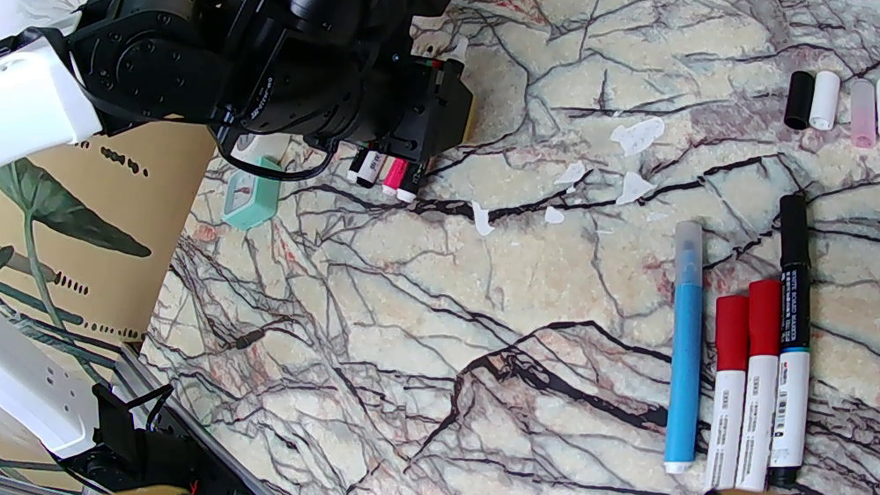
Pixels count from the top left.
Suppose the white cap at <826, 90> leans over sideways onto the blue pen at <689, 234>. Which side of the white cap at <826, 90> should be propped, left or right, camera's view?
Answer: left
If the blue pen at <689, 234> is dragged toward the white cap at <826, 90>, which side of the blue pen at <689, 234> leads, right or left?
Answer: right
In a 1x2 grid whose cells are indexed by increasing x, which cell contains the black pen at <791, 412>, column 1 or column 0?
Answer: column 1
